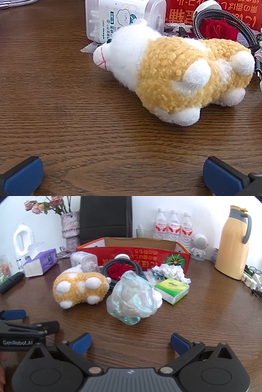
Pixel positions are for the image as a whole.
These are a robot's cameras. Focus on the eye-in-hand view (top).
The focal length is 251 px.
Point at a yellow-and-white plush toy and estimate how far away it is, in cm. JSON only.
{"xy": [179, 78], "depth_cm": 15.4}
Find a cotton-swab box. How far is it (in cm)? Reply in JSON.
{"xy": [122, 14], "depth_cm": 24.1}
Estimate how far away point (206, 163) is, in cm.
13.4
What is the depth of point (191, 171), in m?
0.153
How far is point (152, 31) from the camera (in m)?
0.193
